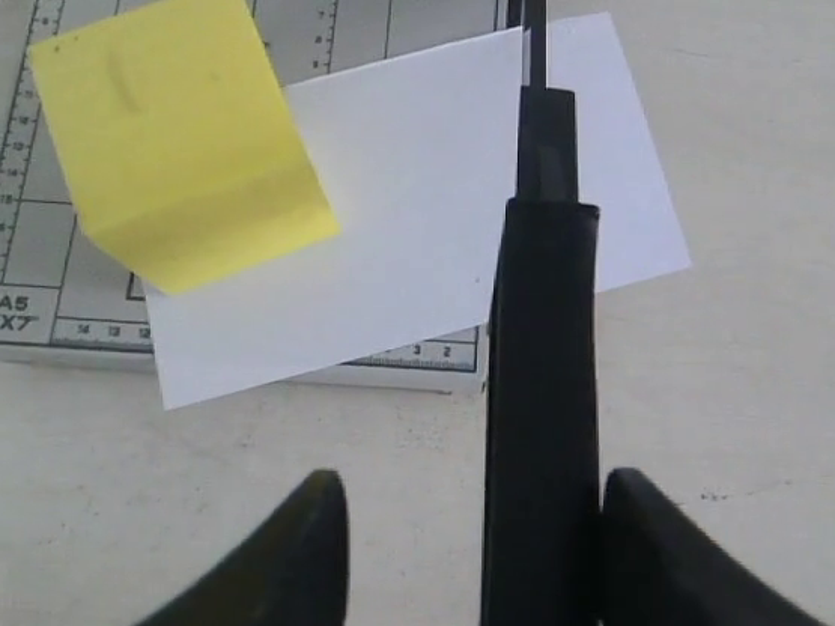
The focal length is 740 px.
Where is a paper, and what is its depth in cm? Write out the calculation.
Position in the image: (191, 181)
Endpoints: (68, 184), (285, 101)
Apparent size = sqrt((285 - 68)**2 + (184 - 101)**2) = 232 px
Real size ~ 6.0 cm
Depth = focal length * real size / apparent size = 740 * 6.0 / 232 = 19.1 cm
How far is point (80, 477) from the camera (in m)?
0.28
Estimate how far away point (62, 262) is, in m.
0.26
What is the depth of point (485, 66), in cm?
27.3
